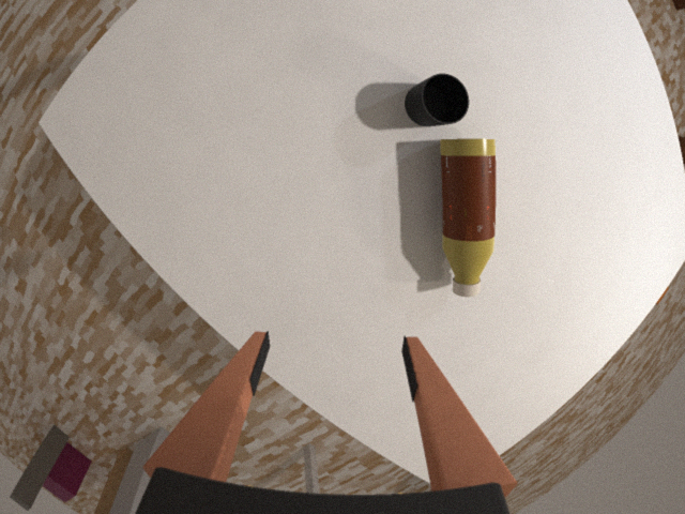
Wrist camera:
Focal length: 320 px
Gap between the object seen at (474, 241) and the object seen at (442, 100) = 13 mm
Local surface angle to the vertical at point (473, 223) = 70 deg
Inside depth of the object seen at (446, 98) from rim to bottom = 43 mm
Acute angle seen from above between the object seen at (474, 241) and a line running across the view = 85 deg
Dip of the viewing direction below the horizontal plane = 70 deg
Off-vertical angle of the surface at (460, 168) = 45 deg
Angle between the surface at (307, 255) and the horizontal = 0 deg
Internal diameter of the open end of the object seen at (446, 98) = 43 mm
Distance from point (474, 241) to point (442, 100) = 141 mm
